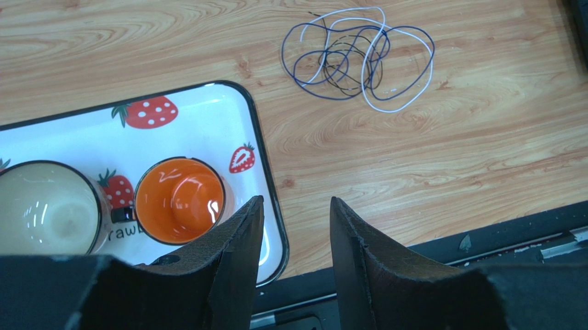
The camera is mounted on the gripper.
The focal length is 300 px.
how far away is the strawberry-printed tray at (206, 123) from the camera in this shot
(1) 18 cm
(2) 39 cm
=> 2
how far away is the point at (232, 30) from the camera in this shot
(1) 42 cm
(2) 25 cm
=> 1
how far away is the point at (287, 260) from the camera in this shot
(1) 163 cm
(2) 341 cm
(3) 37 cm
(4) 78 cm
=> 3
how far away is the point at (321, 213) from the camera in this shot
(1) 13 cm
(2) 22 cm
(3) 8 cm
(4) 39 cm
=> 4
